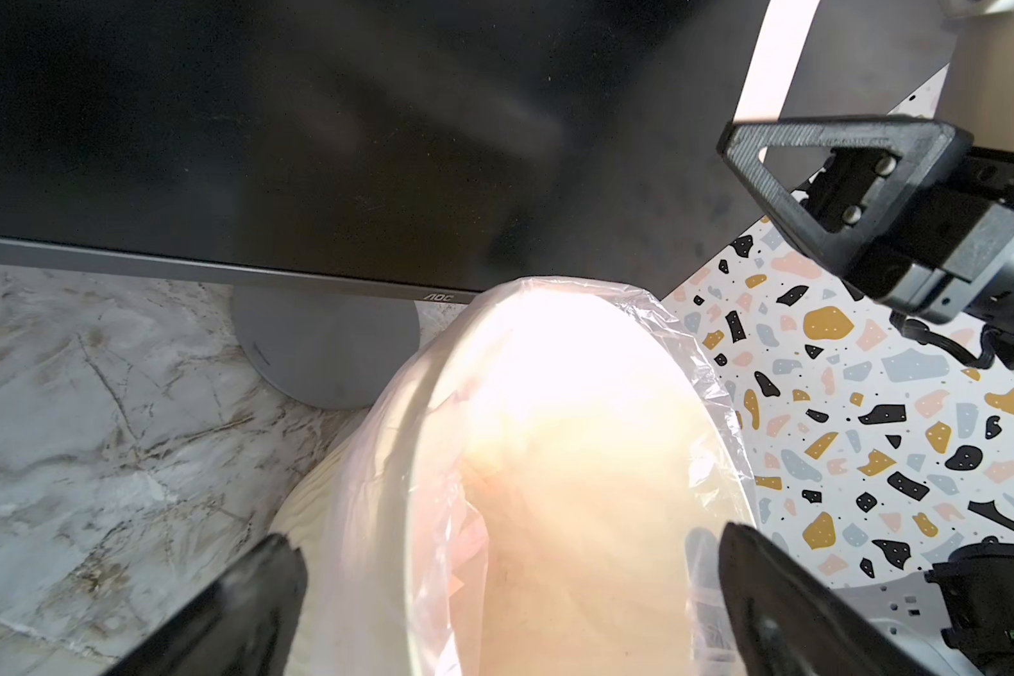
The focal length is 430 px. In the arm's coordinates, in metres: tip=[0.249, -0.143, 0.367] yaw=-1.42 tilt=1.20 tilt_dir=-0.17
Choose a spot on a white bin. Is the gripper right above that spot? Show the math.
White bin: at (410, 439)
Spot straight below the gripper: (395, 571)
Error right in the picture ≈ -0.001 m
Error up in the picture ≈ 0.039 m
Picture right, in the arm's axes = (cos(yaw), sin(yaw)) = (cos(-1.42), sin(-1.42)) = (0.150, -0.989)
Picture up, in the arm's axes = (-sin(yaw), cos(yaw)) = (0.989, 0.150)
Move = error right × picture right + error up × picture up = -0.001 × (0.150, -0.989) + 0.039 × (0.989, 0.150) = (0.038, 0.007) m
New position = tip + move = (0.249, -0.143) + (0.038, 0.007) = (0.287, -0.136) m
Distance to move = √(0.038² + 0.007²) = 0.039 m
Lined up (within 0.02 m)? 0.039 ≥ 0.02, so no
